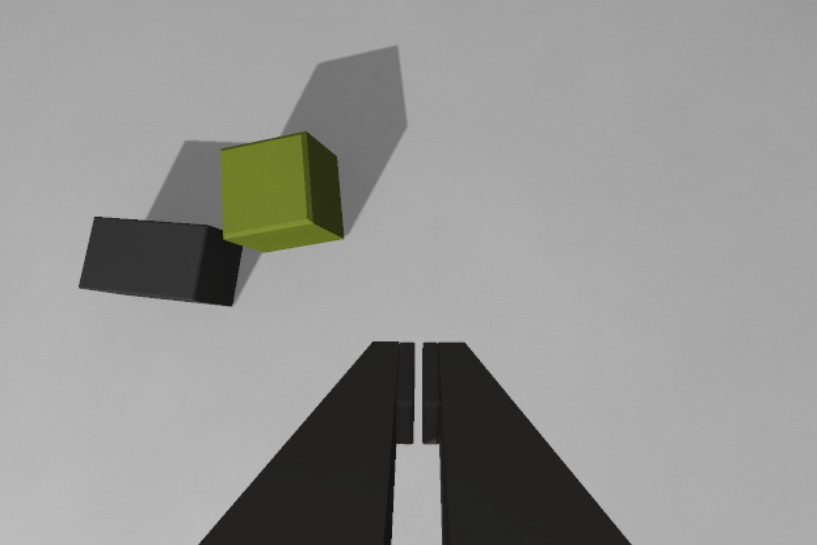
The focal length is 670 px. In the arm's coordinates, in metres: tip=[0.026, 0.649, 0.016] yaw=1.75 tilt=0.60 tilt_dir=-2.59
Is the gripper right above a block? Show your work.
Block: at (281, 193)
Where the gripper would land if lowered vertically: (493, 361)
Offset right in the image ≈ -0.051 m
Offset up in the image ≈ 0.042 m
Image right, in the arm's axes = (cos(yaw), sin(yaw)) = (cos(1.75), sin(1.75)) = (-0.178, 0.984)
Image up, in the arm's axes = (-sin(yaw), cos(yaw)) = (-0.984, -0.178)
Move = offset right · image right + offset up · image up = -0.051 · (-0.178, 0.984) + 0.042 · (-0.984, -0.178) = (-0.032, -0.058) m
Goal = tip + move = (0.026, 0.649) + (-0.032, -0.058) = (-0.006, 0.591) m
Distance to move = √((-0.032)² + (-0.058)²) = 0.066 m
Lined up (within 0.02 m)? 0.066 ≥ 0.02, so no
